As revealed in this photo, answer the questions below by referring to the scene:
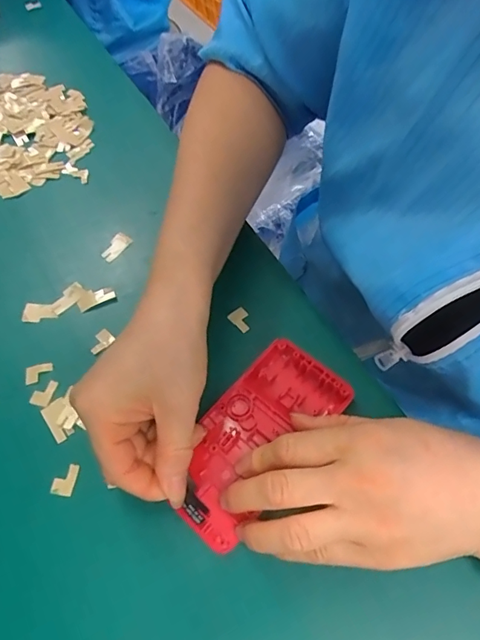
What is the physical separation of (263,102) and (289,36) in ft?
0.17

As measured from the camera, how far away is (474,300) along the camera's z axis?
0.662 feet

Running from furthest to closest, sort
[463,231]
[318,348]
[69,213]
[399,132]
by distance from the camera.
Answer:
[69,213], [318,348], [399,132], [463,231]

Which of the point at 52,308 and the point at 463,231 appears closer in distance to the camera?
the point at 463,231

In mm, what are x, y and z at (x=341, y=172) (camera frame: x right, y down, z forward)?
(61, -89, 286)

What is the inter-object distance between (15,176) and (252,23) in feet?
0.81

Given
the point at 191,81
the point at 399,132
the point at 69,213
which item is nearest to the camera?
the point at 399,132

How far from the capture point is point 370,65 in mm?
245

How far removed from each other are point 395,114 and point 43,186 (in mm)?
308

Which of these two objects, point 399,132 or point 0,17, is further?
point 0,17

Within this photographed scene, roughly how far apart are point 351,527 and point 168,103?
2.594 ft

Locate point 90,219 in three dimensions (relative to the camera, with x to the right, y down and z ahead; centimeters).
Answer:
(-14.2, -9.6, 45.1)

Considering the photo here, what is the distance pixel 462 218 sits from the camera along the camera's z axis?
0.740 feet

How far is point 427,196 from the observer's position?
243 millimetres

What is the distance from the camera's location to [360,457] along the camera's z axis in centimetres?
22.9

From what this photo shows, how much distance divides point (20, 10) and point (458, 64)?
0.63m

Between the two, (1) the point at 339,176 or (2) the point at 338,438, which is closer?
(2) the point at 338,438

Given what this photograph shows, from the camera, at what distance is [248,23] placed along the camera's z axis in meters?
0.31

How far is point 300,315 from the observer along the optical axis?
13.32 inches

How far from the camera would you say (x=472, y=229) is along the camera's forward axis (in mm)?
218

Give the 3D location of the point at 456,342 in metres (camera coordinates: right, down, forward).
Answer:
(0.099, 0.010, 0.216)

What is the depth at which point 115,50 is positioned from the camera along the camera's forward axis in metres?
0.85

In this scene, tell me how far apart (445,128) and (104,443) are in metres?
0.23
